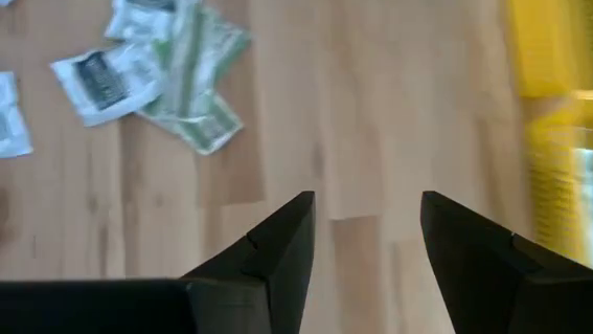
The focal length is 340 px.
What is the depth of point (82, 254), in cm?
20.4
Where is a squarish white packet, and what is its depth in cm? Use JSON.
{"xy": [112, 79], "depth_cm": 21.5}
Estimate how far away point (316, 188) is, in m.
0.245
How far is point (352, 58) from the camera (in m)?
0.264
